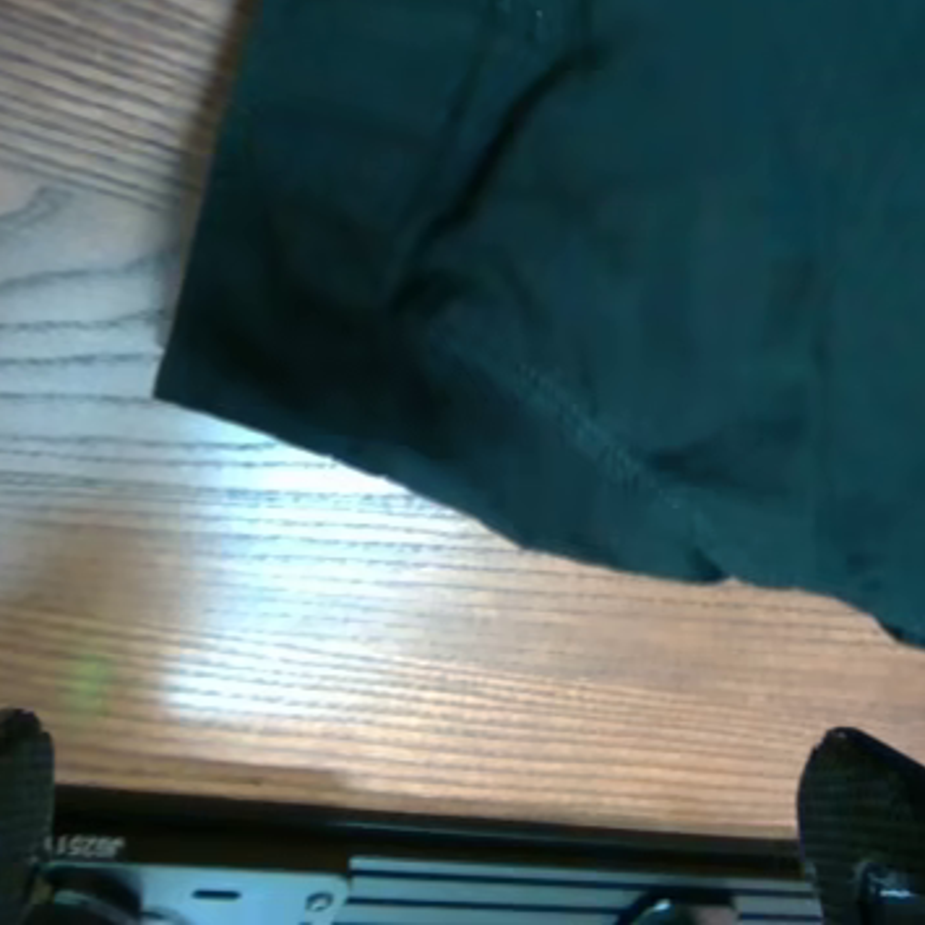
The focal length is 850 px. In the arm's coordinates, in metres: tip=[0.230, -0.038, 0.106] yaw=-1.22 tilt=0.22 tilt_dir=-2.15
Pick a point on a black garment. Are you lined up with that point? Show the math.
Black garment: at (746, 274)
Going straight down, the gripper lands at: (368, 340)
Error right in the image ≈ 0.084 m
Error up in the image ≈ 0.008 m
Image right, in the arm's axes = (cos(yaw), sin(yaw)) = (cos(-1.22), sin(-1.22)) = (0.344, -0.939)
Image up, in the arm's axes = (-sin(yaw), cos(yaw)) = (0.939, 0.344)
Move = error right · image right + error up · image up = 0.084 · (0.344, -0.939) + 0.008 · (0.939, 0.344) = (0.036, -0.076) m
New position = tip + move = (0.230, -0.038) + (0.036, -0.076) = (0.266, -0.114) m
Distance to move = √(0.036² + (-0.076)²) = 0.084 m
Lined up (within 0.02 m)? 0.084 ≥ 0.02, so no
